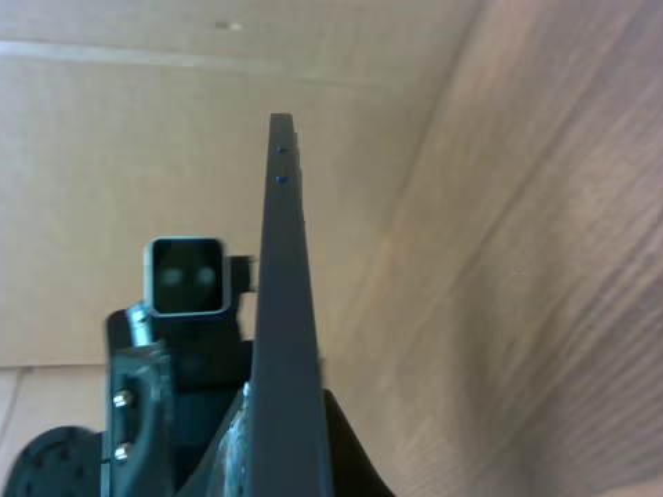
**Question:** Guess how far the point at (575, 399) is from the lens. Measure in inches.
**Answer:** 12.7 in.

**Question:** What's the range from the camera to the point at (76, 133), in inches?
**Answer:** 18.1 in.

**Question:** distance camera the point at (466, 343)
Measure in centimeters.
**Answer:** 45.7 cm.

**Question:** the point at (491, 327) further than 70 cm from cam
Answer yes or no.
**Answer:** No.

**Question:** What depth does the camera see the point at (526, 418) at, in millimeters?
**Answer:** 371 mm.

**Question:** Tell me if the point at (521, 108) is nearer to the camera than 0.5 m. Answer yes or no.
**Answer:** Yes.

